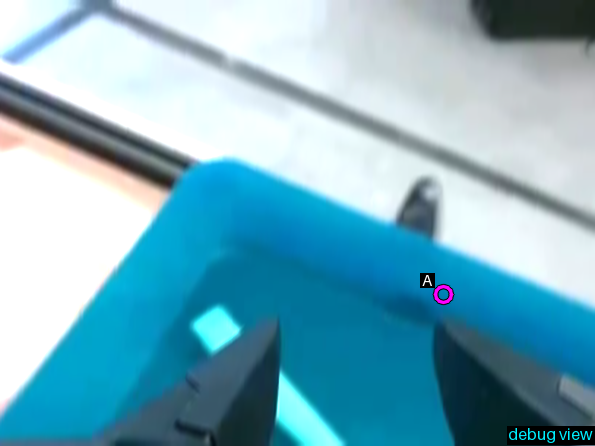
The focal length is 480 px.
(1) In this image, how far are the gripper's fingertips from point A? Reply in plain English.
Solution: The gap is 0.147m.
